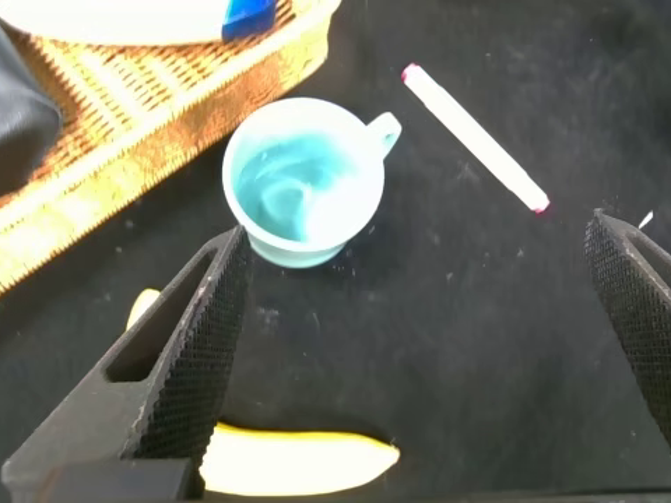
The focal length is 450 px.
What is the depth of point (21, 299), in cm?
26.6
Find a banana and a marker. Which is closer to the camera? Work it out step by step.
Banana: pixel (298, 461), depth ≈ 25.8 cm
Marker: pixel (474, 137), depth ≈ 35.9 cm
Comparison: 25.8 < 35.9
Closer to the camera: banana
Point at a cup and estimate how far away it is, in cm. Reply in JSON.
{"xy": [304, 182], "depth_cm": 31.0}
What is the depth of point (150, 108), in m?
0.30
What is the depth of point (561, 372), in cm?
33.7
